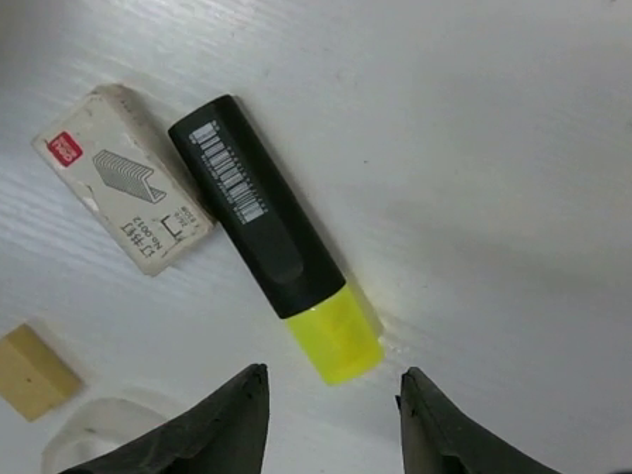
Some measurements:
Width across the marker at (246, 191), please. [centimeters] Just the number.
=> 2.6
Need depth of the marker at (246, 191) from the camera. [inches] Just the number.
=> 7.0
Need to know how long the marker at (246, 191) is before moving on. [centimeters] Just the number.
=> 10.4
